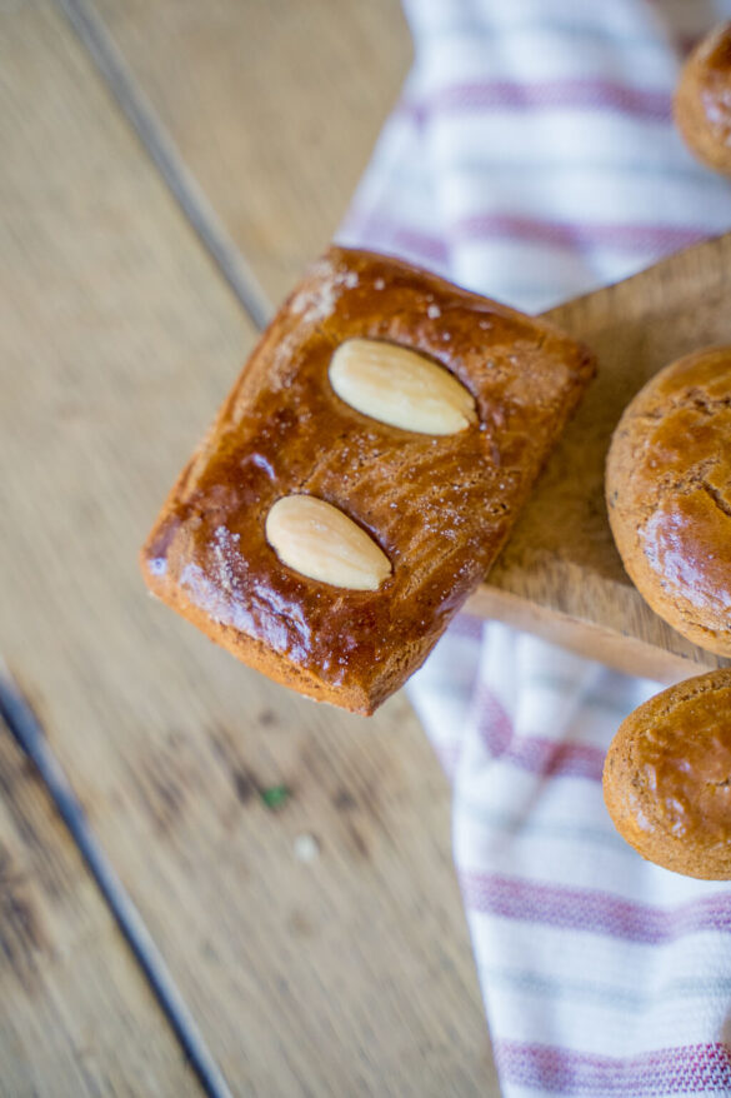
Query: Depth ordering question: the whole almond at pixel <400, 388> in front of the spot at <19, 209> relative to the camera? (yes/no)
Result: yes
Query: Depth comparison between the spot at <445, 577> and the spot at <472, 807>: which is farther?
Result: It's the spot at <472, 807>.
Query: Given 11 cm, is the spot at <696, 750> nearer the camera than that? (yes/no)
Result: no
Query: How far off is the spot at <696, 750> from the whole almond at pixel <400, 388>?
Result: They're about 6.6 cm apart.
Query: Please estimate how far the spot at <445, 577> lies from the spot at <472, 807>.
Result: Around 5.2 cm, point to point.
